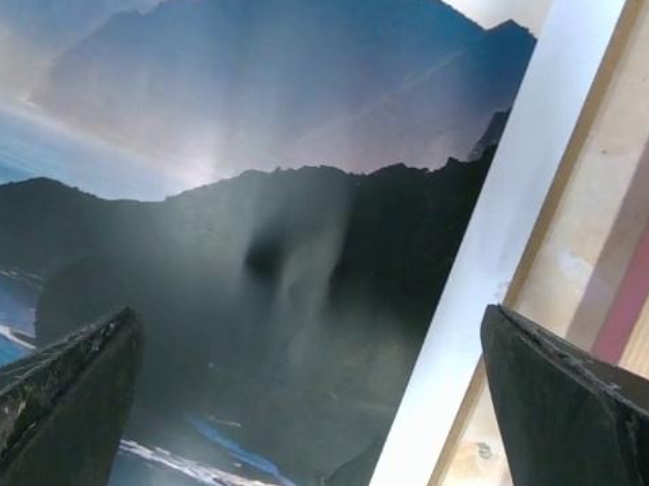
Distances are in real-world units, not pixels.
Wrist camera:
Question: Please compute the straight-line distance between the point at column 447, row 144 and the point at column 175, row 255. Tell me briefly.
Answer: roughly 90 millimetres

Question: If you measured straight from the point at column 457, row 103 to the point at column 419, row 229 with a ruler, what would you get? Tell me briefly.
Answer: Just about 36 millimetres.

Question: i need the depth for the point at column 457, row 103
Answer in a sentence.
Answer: The camera is 154 millimetres from the point at column 457, row 103.

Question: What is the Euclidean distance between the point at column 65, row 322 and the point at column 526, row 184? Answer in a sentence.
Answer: That's roughly 156 millimetres.

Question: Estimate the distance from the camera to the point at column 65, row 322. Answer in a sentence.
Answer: I'd estimate 201 millimetres.

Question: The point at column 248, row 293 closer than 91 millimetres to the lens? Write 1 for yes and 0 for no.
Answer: 0

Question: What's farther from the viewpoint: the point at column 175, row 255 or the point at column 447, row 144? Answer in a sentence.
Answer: It would be the point at column 175, row 255.

